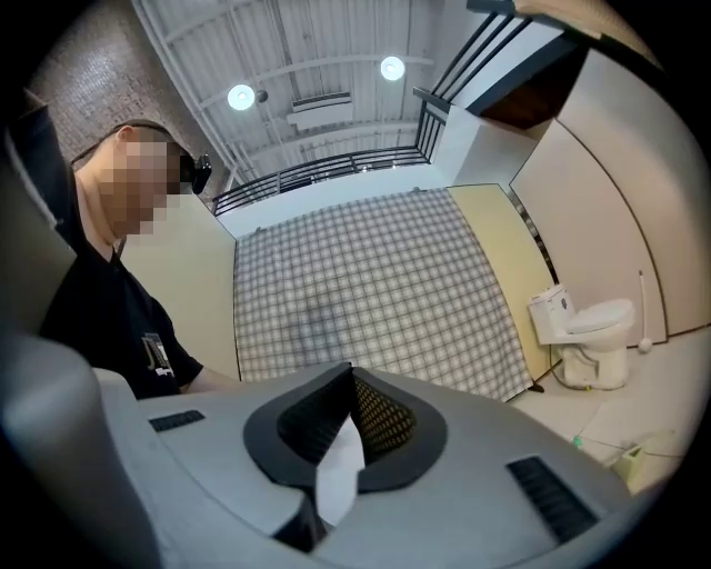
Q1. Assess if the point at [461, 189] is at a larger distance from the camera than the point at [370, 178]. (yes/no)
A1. No

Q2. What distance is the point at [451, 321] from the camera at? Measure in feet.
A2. 3.1

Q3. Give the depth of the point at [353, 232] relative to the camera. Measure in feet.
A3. 3.9

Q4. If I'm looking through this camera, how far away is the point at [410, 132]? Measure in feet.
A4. 11.4

